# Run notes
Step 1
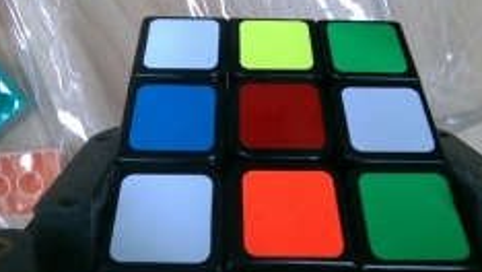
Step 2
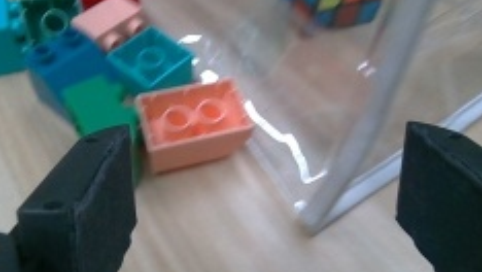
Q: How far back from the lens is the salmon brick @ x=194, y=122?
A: 20.7 centimetres.
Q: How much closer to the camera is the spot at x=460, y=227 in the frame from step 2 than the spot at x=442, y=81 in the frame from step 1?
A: 18.2 centimetres.
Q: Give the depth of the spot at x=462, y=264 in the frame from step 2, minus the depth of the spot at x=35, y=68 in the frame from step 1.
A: -14.9 centimetres.
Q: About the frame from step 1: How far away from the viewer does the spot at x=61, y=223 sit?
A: 6.3 centimetres.
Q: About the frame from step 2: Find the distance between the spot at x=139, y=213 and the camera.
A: 19.9 centimetres.
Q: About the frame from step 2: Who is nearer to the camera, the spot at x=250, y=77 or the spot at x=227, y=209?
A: The spot at x=227, y=209.
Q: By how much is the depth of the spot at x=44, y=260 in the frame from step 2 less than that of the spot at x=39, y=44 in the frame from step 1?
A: 16.3 centimetres.
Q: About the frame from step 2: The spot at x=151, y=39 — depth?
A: 23.8 centimetres.
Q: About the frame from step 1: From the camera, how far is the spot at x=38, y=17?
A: 22.7 centimetres.
